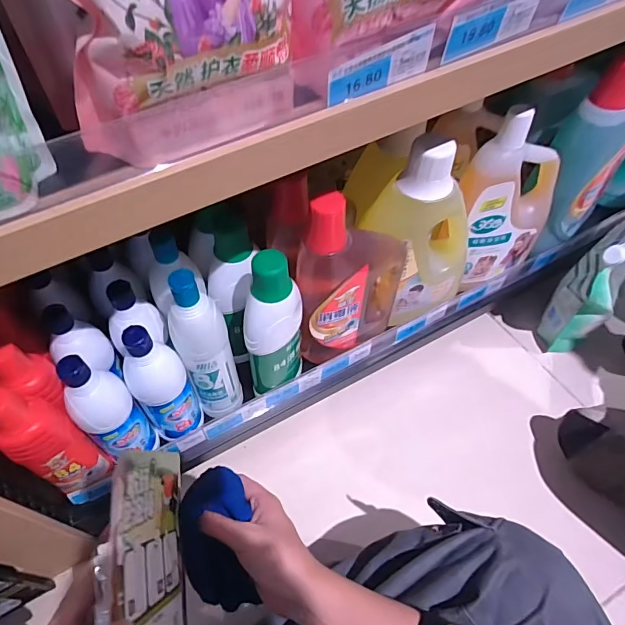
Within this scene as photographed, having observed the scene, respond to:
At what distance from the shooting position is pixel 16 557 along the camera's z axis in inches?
19.57

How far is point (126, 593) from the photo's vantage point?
0.834 feet

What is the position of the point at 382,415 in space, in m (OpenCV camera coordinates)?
(0.115, 0.180, 0.748)

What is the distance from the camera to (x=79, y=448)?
1.567ft

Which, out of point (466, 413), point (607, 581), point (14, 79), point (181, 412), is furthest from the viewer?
point (466, 413)

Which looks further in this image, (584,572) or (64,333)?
(584,572)

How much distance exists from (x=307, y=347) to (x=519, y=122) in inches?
15.00

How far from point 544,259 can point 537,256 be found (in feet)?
0.098

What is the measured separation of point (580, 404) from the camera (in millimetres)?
748

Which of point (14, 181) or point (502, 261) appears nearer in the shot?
point (14, 181)

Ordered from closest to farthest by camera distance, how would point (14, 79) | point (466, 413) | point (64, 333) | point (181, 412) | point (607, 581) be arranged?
point (14, 79), point (64, 333), point (181, 412), point (607, 581), point (466, 413)

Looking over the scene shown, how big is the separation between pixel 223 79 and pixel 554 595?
0.463m

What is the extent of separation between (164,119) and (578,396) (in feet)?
2.453

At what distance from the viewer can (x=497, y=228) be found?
2.246ft

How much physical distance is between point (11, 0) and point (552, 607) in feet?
1.903

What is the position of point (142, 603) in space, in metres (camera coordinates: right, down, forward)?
(-0.115, 0.198, 0.272)

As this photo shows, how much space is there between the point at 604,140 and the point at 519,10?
335 mm

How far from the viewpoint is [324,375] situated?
25.84 inches

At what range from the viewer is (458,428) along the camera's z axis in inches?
29.14

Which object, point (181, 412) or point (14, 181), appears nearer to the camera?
point (14, 181)

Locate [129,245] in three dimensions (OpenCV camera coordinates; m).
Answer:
(-0.239, -0.083, 0.565)

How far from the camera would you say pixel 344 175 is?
2.308 feet

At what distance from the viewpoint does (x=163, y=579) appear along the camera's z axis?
31.4cm
